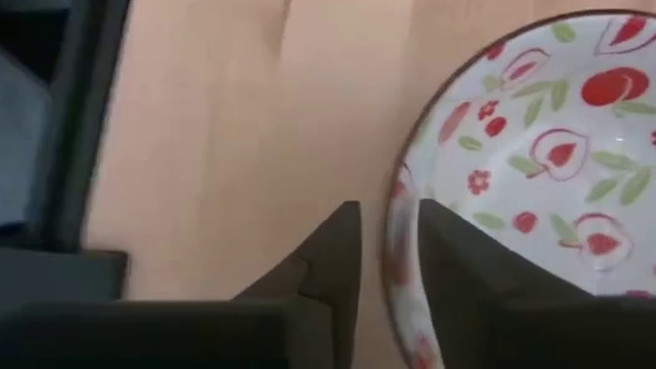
Prompt: What up/down adjustment of the end effector, in its own frame, centers it on the white bowl at pixel (x=569, y=159)? I need it in cm.
Response: 0.4 cm up.

Prompt: Is the white bowl at pixel (x=569, y=159) on the left or right of the gripper as seen in the photo?
Response: Right.

Prompt: How much reach is still needed along the approach axis to get level with the white bowl at pixel (x=569, y=159)? I need it in cm.
Response: About 3.3 cm.

